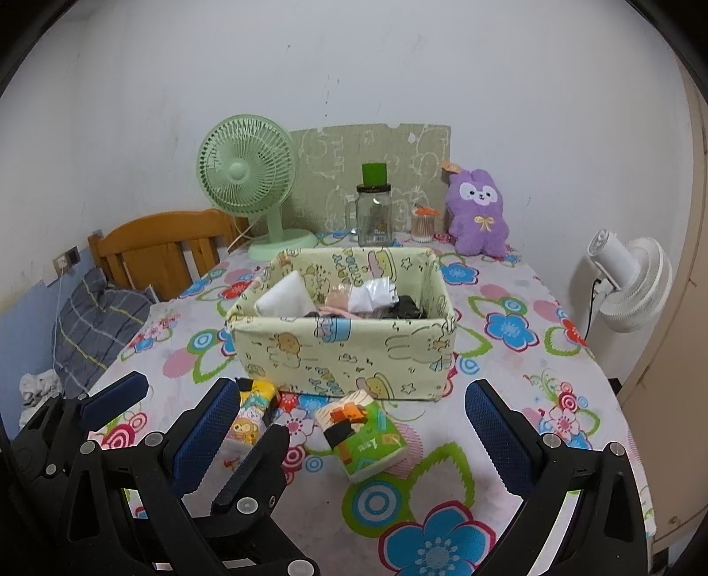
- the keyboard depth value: Keyboard not found
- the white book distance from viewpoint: No white book in this image
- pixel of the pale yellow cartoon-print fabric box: <345, 350>
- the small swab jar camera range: 591 millimetres
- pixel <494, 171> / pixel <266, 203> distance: 546 millimetres
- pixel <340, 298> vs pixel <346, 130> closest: Pixel <340, 298>
